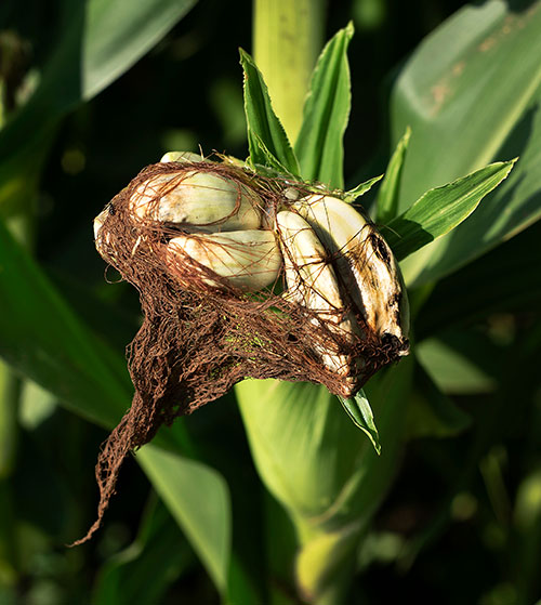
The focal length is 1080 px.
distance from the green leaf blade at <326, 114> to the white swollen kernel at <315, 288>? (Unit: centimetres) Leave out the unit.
11.1
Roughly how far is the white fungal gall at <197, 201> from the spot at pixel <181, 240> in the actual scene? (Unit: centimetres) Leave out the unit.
1.2
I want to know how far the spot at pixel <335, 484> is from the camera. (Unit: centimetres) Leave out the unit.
46.2
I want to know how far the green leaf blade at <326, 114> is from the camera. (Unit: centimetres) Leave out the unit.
40.5
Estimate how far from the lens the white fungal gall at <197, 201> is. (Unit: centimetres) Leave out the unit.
31.6
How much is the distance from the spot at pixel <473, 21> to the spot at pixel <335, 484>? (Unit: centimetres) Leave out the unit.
23.7
